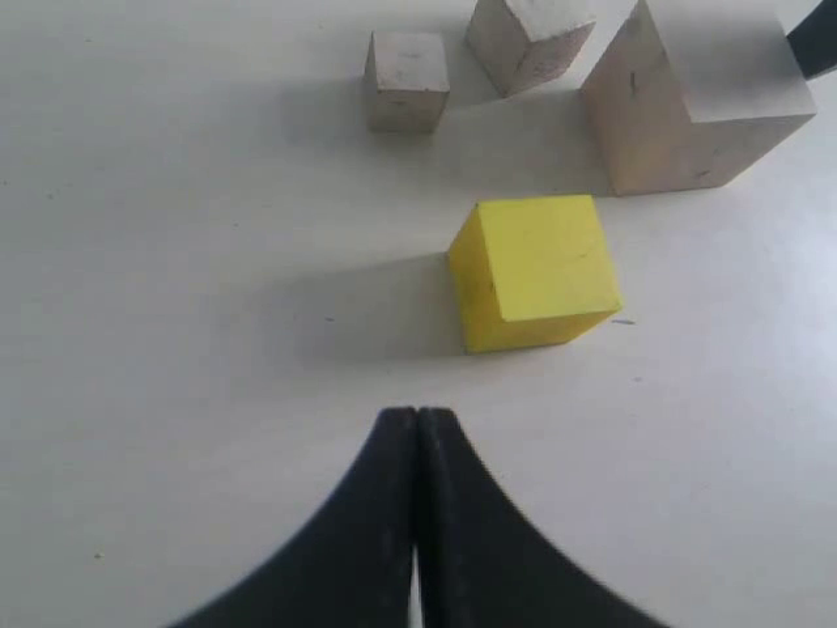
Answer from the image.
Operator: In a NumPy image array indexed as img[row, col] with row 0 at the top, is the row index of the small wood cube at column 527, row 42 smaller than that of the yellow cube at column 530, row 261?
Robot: Yes.
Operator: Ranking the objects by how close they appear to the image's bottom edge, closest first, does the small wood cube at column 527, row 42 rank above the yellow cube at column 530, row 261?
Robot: No.
